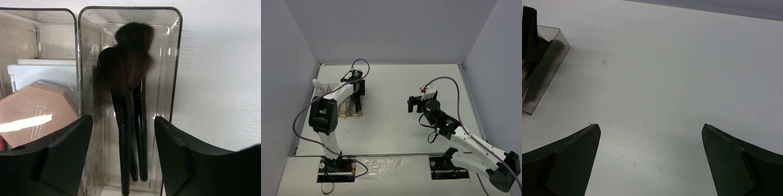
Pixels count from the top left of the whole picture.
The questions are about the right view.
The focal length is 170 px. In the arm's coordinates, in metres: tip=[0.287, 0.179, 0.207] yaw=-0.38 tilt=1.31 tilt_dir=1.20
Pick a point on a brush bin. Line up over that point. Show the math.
Brush bin: pixel (555, 39)
Where the gripper would land: (658, 161)
Gap right in the picture ≈ -0.252 m
Gap up in the picture ≈ 0.291 m
Picture right, in the arm's axes = (cos(yaw), sin(yaw)) = (cos(-0.38), sin(-0.38)) = (0.929, -0.371)
Picture up, in the arm's axes = (-sin(yaw), cos(yaw)) = (0.371, 0.929)
Move = gap right · picture right + gap up · picture up = -0.252 · (0.929, -0.371) + 0.291 · (0.371, 0.929) = (-0.126, 0.364) m
New position = tip + move = (0.287, 0.179) + (-0.126, 0.364) = (0.161, 0.543) m
Distance to move = √((-0.126)² + 0.364²) = 0.385 m
Lined up before moving (within 0.02 m)? 0.385 ≥ 0.02, so no
